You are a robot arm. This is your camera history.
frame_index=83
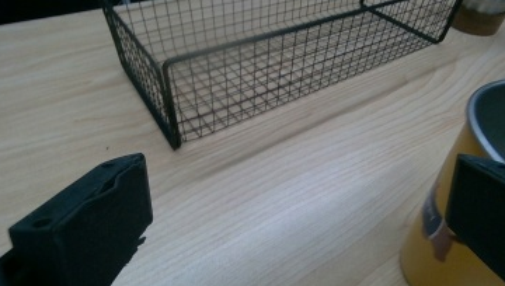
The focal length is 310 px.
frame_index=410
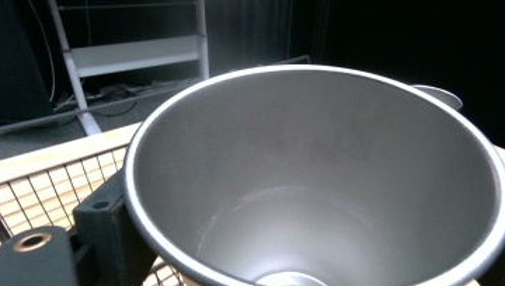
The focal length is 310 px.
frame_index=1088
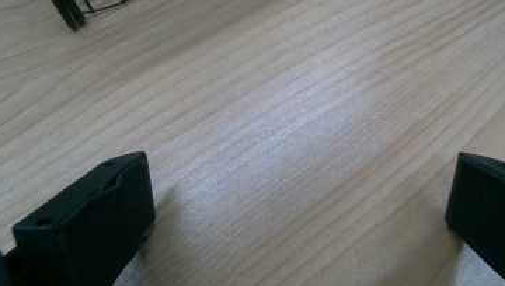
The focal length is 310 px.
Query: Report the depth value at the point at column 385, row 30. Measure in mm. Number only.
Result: 131
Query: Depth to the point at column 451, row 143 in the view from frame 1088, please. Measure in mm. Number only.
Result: 105
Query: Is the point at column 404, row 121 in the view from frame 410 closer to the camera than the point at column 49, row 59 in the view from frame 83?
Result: yes
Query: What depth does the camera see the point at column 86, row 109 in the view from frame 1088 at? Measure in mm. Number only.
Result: 118
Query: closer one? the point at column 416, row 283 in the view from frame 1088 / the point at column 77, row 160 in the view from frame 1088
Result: point at column 416, row 283 in the view from frame 1088
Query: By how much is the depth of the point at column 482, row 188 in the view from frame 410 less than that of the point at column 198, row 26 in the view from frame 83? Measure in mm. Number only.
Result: 343
